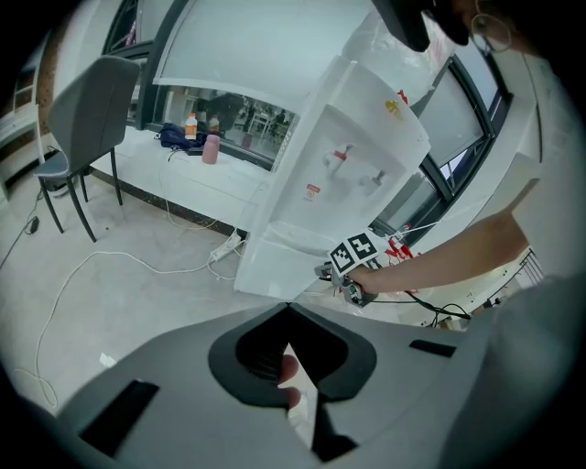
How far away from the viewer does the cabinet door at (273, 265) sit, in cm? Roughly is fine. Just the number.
46
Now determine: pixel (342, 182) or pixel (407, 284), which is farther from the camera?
pixel (342, 182)
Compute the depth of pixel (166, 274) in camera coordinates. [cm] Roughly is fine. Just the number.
51
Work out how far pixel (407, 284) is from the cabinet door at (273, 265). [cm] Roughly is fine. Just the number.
38
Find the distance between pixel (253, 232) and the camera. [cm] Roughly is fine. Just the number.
37
